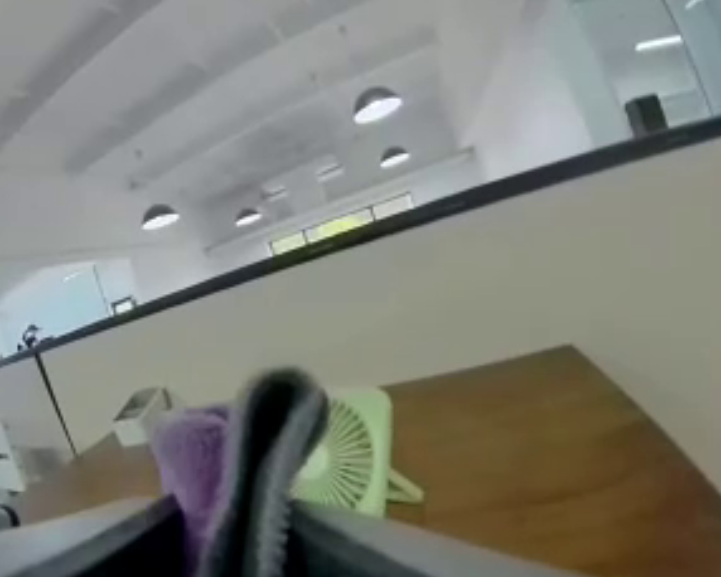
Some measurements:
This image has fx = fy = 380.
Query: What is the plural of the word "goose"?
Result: Geese
Query: Give an estimate of the distance between the spot at (76, 278) and the fan at (349, 447). (in centimeters) Number only.
Result: 595
Query: As seen in the photo, which lies farther from the camera: the spot at (170, 26) or the spot at (336, 99)?
Result: spot at (336, 99)
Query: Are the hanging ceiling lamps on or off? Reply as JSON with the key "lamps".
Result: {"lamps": "on"}
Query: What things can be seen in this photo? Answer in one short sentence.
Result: A small fan, something fuzzy and purple, a small white box-like object, a wooden desk, a low partition and hanging ceiling lamps are in view.
Query: Looking at this photo, is the spot at (66, 384) farther from the camera than the spot at (535, 502)? Return a boolean.
Result: true
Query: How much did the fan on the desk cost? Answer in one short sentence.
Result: I can't tell the fan's price from the photo.
Query: How far back from the lens is the fan at (349, 447), in centimeters? Number only.
Result: 31
